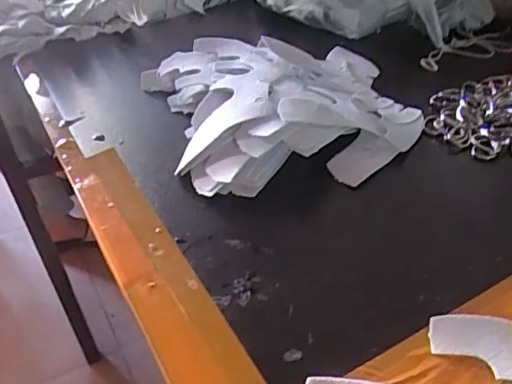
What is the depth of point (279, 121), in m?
0.487
